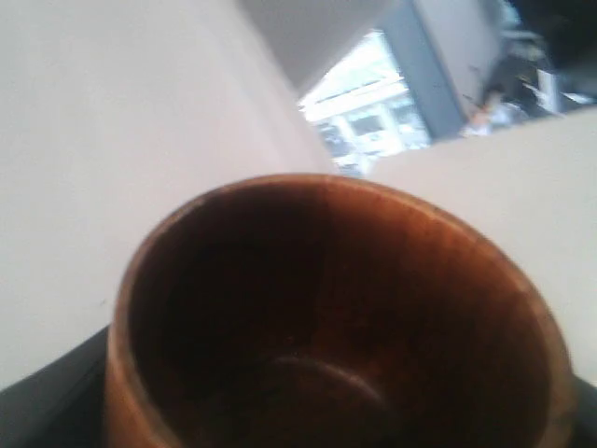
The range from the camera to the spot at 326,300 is 0.12m.
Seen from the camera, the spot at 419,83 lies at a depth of 2.37m.
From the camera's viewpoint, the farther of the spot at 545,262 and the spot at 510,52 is the spot at 510,52.
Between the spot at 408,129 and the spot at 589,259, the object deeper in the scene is the spot at 408,129.
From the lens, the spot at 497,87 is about 2.28m away.
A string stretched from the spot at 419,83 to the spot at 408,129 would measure 0.24m.
